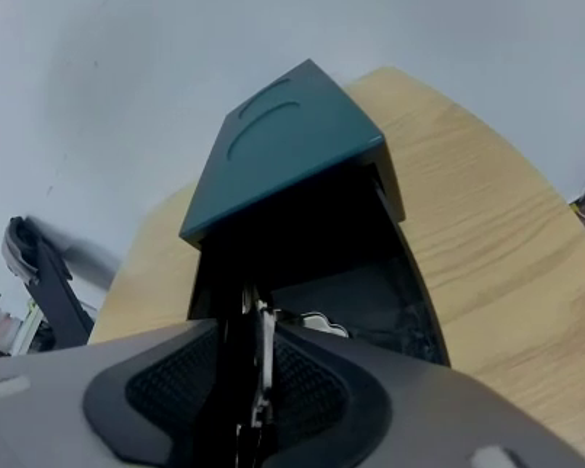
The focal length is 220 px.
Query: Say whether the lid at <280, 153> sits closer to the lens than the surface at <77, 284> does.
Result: Yes
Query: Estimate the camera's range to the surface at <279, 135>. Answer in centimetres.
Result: The depth is 15.7 centimetres.
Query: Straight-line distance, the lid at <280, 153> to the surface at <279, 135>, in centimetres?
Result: Just about 2.7 centimetres.
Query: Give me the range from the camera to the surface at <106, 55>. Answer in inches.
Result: Close to 8.3 inches.
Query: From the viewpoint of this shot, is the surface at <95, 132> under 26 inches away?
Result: Yes
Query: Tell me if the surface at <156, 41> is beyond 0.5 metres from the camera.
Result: No
